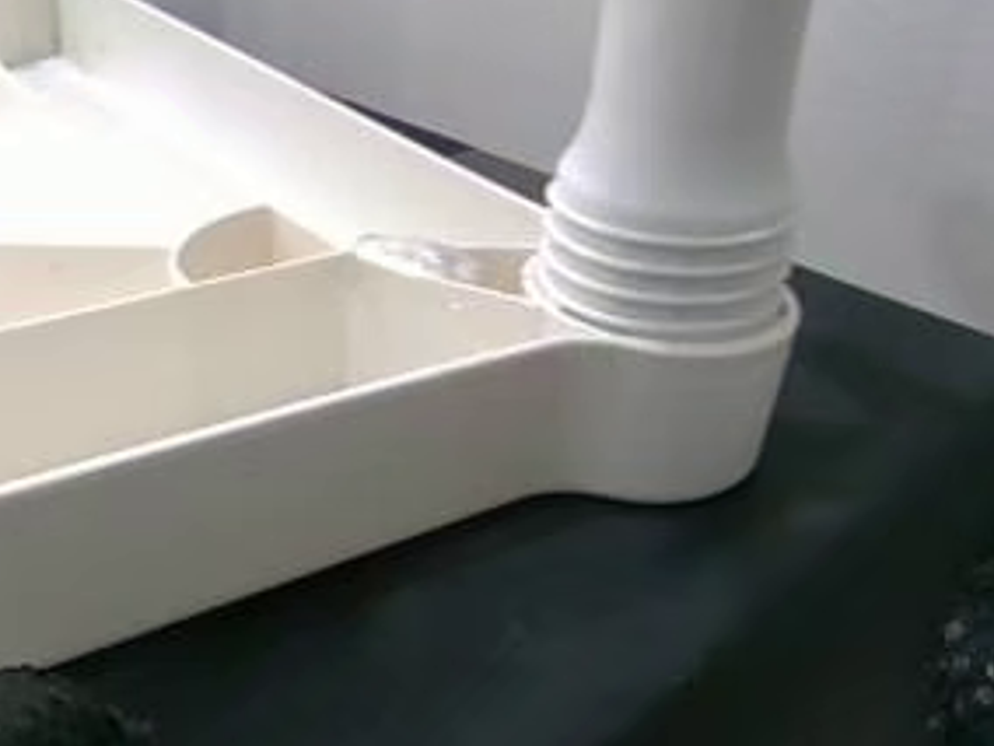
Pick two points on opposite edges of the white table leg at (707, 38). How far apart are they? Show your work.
Physical size ~ 3.9 cm
Endpoints: (603, 21), (800, 54)
Apparent size = sqrt((800 - 603)**2 + (54 - 21)**2) = 200 px
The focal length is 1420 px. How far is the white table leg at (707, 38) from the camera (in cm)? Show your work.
Distance = focal length * physical size / apparent size = 1420 * 3.9 / 200 = 27.7 cm
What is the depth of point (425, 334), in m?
0.322
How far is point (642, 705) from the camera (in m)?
0.264
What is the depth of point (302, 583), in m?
0.279
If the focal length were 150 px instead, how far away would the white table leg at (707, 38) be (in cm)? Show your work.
Distance = focal length * physical size / apparent size = 150 * 3.9 / 200 = 2.9 cm
